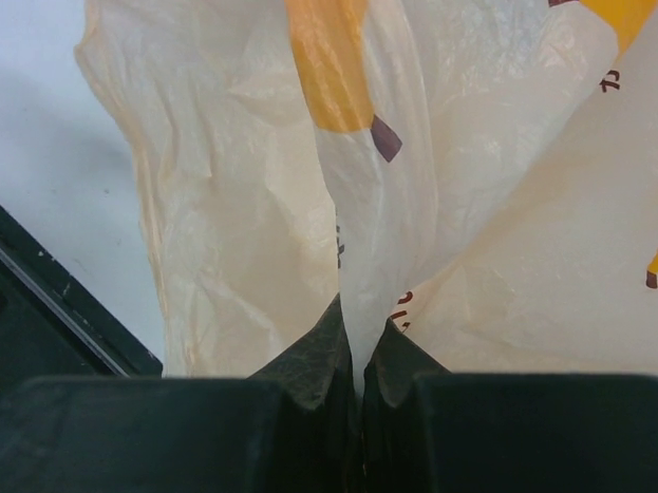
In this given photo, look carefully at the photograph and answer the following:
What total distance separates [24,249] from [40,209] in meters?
0.033

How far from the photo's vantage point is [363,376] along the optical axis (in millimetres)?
84

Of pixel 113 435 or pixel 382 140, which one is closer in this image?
pixel 113 435

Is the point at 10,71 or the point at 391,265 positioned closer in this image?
the point at 391,265

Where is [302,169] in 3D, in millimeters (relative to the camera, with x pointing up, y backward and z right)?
(46, -277, -15)

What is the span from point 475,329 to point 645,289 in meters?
0.084

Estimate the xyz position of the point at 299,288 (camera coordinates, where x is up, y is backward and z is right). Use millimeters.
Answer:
(-23, -257, -16)

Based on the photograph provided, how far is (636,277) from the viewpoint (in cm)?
21.1

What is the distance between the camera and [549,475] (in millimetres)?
27

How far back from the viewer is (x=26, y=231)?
14.18 inches

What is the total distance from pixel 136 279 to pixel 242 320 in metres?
0.105

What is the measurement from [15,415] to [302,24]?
8.5 centimetres

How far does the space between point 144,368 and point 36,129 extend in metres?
0.205

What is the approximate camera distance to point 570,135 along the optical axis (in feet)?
0.709

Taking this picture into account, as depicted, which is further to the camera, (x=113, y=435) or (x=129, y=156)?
(x=129, y=156)

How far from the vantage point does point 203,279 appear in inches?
10.60

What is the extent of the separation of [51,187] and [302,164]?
0.677 feet

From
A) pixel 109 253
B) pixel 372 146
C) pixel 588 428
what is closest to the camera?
pixel 588 428

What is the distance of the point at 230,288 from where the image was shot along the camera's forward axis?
0.265 metres

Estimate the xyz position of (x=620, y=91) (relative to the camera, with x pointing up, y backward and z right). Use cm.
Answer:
(7.7, -21.3, 14.4)

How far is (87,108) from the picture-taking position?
1.152ft

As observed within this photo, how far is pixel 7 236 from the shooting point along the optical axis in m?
0.367

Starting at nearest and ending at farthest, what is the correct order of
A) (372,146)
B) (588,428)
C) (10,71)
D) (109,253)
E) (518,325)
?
(588,428), (372,146), (518,325), (109,253), (10,71)
